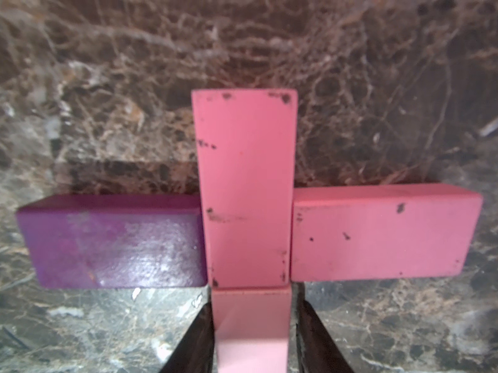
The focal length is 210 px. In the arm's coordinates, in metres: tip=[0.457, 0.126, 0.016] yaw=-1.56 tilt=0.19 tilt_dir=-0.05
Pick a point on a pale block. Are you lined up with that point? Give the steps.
Pale block: pixel (251, 339)
Spot straight below the gripper: (255, 311)
Gap right in the picture ≈ -0.002 m
Gap up in the picture ≈ 0.000 m
Picture right, in the arm's axes = (cos(yaw), sin(yaw)) = (cos(-1.56), sin(-1.56)) = (0.011, -1.000)
Picture up, in the arm's axes = (-sin(yaw), cos(yaw)) = (1.000, 0.011)
Move = gap right × picture right + gap up × picture up = -0.002 × (0.011, -1.000) + 0.000 × (1.000, 0.011) = (0.000, 0.002) m
New position = tip + move = (0.457, 0.126) + (0.000, 0.002) = (0.457, 0.128) m
Distance to move = √(0.000² + 0.002²) = 0.002 m
Lined up (within 0.02 m)? 0.002 < 0.02, so yes
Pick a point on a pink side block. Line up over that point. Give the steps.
Pink side block: pixel (382, 232)
Spot straight below the gripper: (255, 311)
Gap right in the picture ≈ 0.041 m
Gap up in the picture ≈ 0.043 m
Picture right, in the arm's axes = (cos(yaw), sin(yaw)) = (cos(-1.56), sin(-1.56)) = (0.011, -1.000)
Picture up, in the arm's axes = (-sin(yaw), cos(yaw)) = (1.000, 0.011)
Move = gap right × picture right + gap up × picture up = 0.041 × (0.011, -1.000) + 0.043 × (1.000, 0.011) = (0.043, -0.041) m
New position = tip + move = (0.457, 0.126) + (0.043, -0.041) = (0.500, 0.085) m
Distance to move = √(0.043² + (-0.041)²) = 0.059 m
Lined up before moving (within 0.02 m)? 0.059 ≥ 0.02, so no
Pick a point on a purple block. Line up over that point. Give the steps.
Purple block: pixel (113, 242)
Spot straight below the gripper: (255, 311)
Gap right in the picture ≈ -0.048 m
Gap up in the picture ≈ 0.040 m
Picture right, in the arm's axes = (cos(yaw), sin(yaw)) = (cos(-1.56), sin(-1.56)) = (0.011, -1.000)
Picture up, in the arm's axes = (-sin(yaw), cos(yaw)) = (1.000, 0.011)
Move = gap right × picture right + gap up × picture up = -0.048 × (0.011, -1.000) + 0.040 × (1.000, 0.011) = (0.039, 0.048) m
New position = tip + move = (0.457, 0.126) + (0.039, 0.048) = (0.496, 0.174) m
Distance to move = √(0.039² + 0.048²) = 0.062 m
Lined up before moving (within 0.02 m)? 0.062 ≥ 0.02, so no
